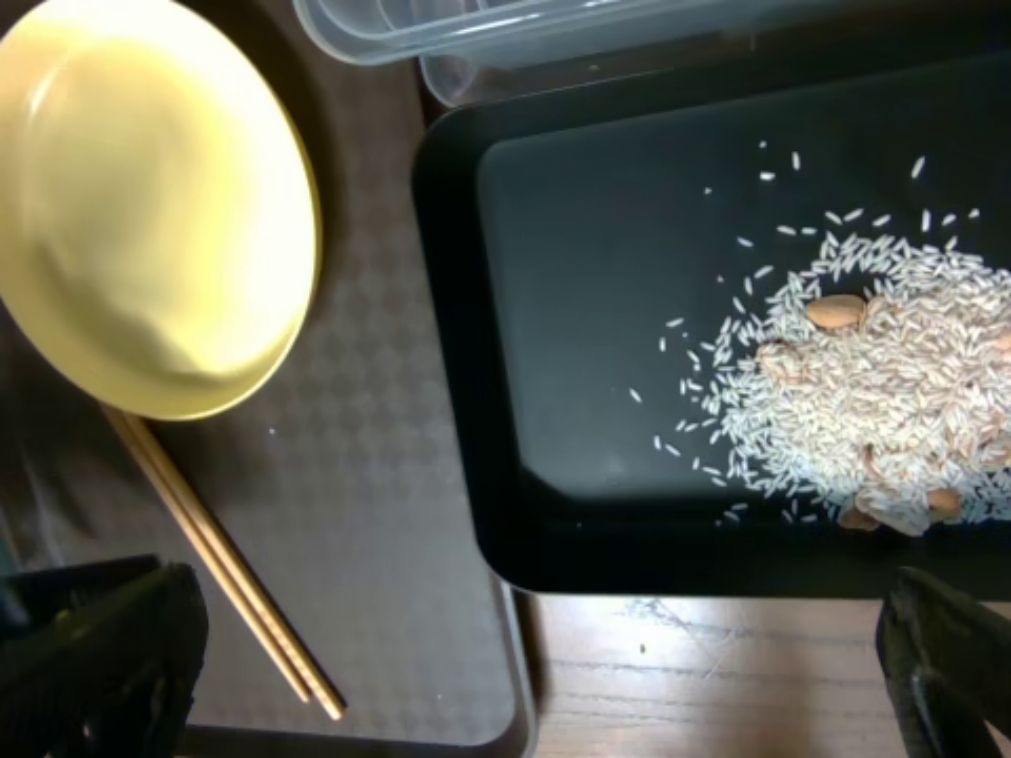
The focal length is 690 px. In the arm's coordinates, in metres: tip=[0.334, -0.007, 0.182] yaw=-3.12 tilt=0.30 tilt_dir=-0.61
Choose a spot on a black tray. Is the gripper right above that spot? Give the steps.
Black tray: pixel (578, 234)
Spot straight below the gripper: (652, 348)
Offset right in the image ~ -0.030 m
Offset up in the image ~ 0.044 m
Image right, in the arm's axes = (cos(yaw), sin(yaw)) = (cos(-3.12), sin(-3.12)) = (-1.000, -0.022)
Image up, in the arm's axes = (-sin(yaw), cos(yaw)) = (0.022, -1.000)
Move = offset right * image right + offset up * image up = -0.030 * (-1.000, -0.022) + 0.044 * (0.022, -1.000) = (0.031, -0.043) m
New position = tip + move = (0.334, -0.007) + (0.031, -0.043) = (0.365, -0.050) m
Distance to move = sqrt(0.031**2 + (-0.043)**2) = 0.053 m
Lined up (within 0.02 m)? 0.053 >= 0.02, so no
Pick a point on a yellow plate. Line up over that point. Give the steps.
Yellow plate: pixel (144, 198)
Spot straight below the gripper: (652, 348)
Offset right in the image ~ -0.236 m
Offset up in the image ~ 0.058 m
Image right, in the arm's axes = (cos(yaw), sin(yaw)) = (cos(-3.12), sin(-3.12)) = (-1.000, -0.022)
Image up, in the arm's axes = (-sin(yaw), cos(yaw)) = (0.022, -1.000)
Move = offset right * image right + offset up * image up = -0.236 * (-1.000, -0.022) + 0.058 * (0.022, -1.000) = (0.237, -0.053) m
New position = tip + move = (0.334, -0.007) + (0.237, -0.053) = (0.571, -0.060) m
Distance to move = sqrt(0.237**2 + (-0.053)**2) = 0.243 m
Lined up before the move (within 0.02 m)? 0.243 >= 0.02, so no
